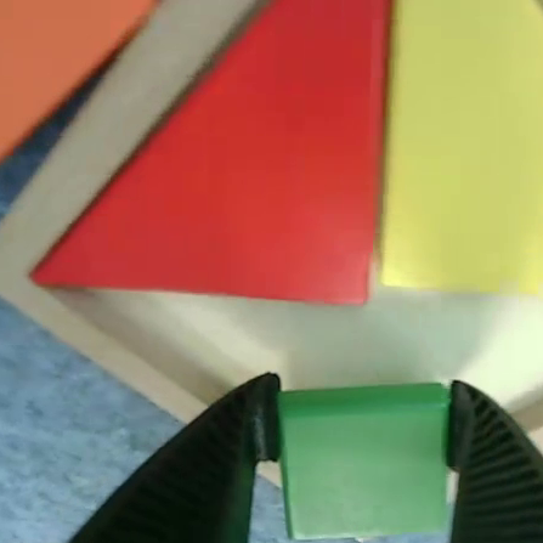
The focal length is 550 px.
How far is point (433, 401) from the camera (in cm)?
10.6
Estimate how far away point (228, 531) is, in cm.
8.4
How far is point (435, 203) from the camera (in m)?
0.097
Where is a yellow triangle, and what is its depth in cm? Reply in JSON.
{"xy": [522, 191], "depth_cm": 9.5}
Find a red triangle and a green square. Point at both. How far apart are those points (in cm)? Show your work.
Red triangle: at (249, 197), depth ≈ 9.9 cm
Green square: at (363, 448), depth ≈ 11.0 cm
Gap in the image plane ≈ 5.3 cm
Depth gap = 11.0 − 9.9 = 1.1 cm
Straight-line distance = √(gap in the image plane² + depth gap²) = √(5.3² + 1.1²) = 5.4 cm
